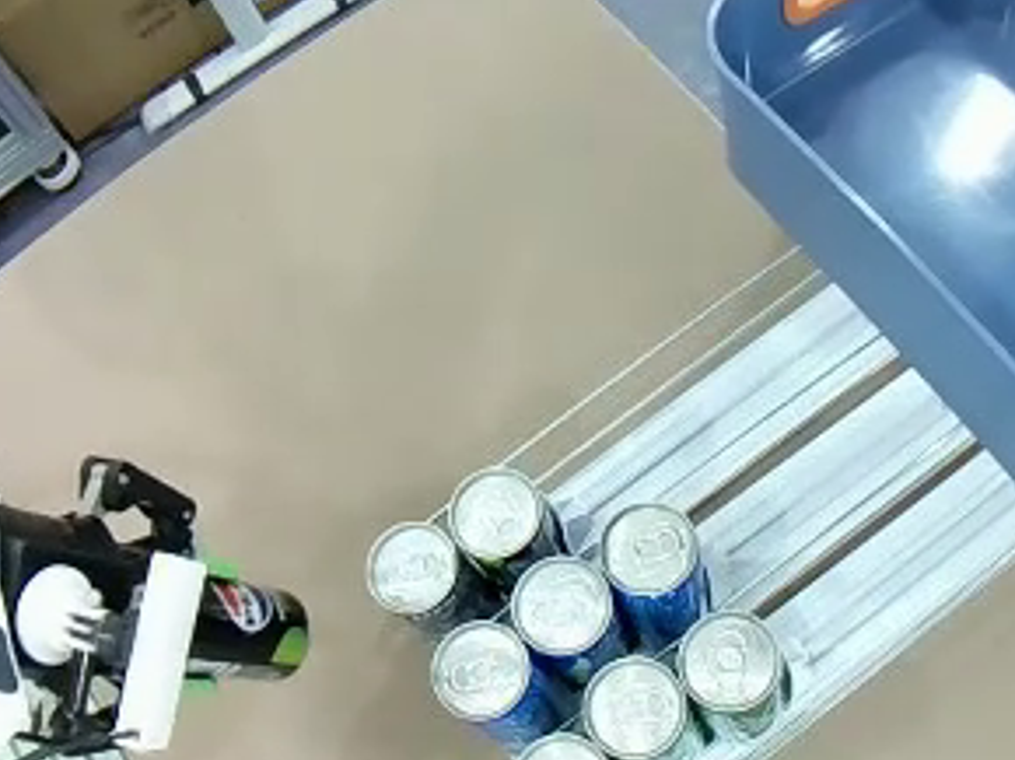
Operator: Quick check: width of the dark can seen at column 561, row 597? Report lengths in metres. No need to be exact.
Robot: 0.05 m
